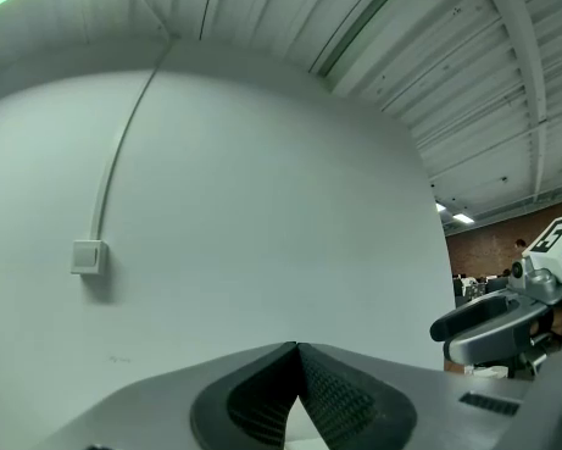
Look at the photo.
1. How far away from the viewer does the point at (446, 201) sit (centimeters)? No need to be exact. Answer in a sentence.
The point at (446, 201) is at a depth of 305 centimeters.
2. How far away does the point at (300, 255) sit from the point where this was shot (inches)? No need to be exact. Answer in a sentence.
From where the picture was taken, the point at (300, 255) is about 25 inches away.
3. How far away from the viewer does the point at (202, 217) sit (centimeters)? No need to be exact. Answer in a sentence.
The point at (202, 217) sits 54 centimeters from the camera.
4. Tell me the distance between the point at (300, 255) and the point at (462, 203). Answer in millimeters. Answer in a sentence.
The estimated distance from the point at (462, 203) to the point at (300, 255) is 4726 millimeters.
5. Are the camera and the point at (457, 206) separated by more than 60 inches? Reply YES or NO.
YES
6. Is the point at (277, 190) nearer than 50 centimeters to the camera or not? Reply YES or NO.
NO
